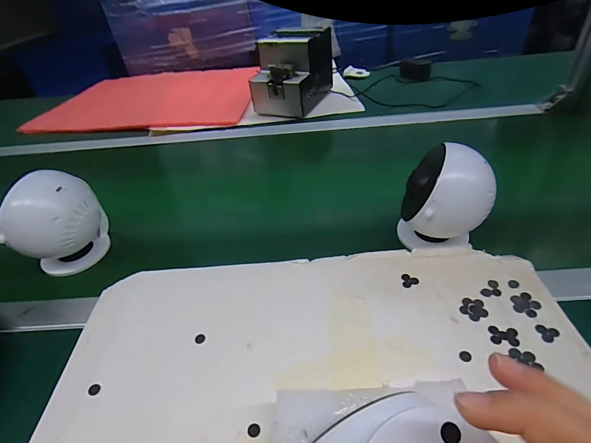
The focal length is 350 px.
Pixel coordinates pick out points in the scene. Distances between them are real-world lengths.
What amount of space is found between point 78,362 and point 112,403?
0.218 ft

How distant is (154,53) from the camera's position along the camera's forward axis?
3.497ft

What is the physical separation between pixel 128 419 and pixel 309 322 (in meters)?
0.182

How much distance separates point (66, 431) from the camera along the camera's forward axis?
0.976ft

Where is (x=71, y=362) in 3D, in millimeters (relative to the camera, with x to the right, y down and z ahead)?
(-225, 142, 350)

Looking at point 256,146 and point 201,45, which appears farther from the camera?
point 256,146

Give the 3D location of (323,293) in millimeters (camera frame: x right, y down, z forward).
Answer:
(30, 78, 381)

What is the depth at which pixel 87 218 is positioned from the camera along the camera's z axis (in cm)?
43.2

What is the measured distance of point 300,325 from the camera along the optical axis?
1.169 feet

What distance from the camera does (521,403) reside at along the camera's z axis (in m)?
0.124

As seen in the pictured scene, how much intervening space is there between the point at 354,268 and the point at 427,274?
3.25 inches

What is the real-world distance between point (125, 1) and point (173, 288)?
96.2 cm

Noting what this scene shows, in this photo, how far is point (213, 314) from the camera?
37.8 cm

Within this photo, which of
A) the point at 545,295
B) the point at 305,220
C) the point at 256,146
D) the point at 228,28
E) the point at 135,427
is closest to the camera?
the point at 135,427

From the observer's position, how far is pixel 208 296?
0.393 meters

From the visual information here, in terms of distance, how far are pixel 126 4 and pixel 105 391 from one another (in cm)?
105.3

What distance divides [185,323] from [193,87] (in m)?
0.834

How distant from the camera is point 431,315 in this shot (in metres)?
0.357

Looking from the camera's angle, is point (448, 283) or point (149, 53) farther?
point (149, 53)

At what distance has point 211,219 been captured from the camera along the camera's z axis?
4.810 feet

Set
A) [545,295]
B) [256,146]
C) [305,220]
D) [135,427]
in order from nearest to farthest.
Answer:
1. [135,427]
2. [545,295]
3. [256,146]
4. [305,220]

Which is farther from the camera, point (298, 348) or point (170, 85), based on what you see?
point (170, 85)

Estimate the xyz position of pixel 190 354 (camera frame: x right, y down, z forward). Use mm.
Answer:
(-105, 132, 348)
